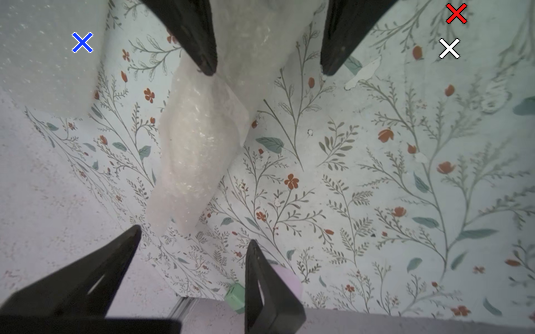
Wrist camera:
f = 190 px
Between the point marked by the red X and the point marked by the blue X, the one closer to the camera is the point marked by the red X.
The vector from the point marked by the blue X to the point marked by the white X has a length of 13.0 inches.
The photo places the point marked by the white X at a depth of 5.2 inches.
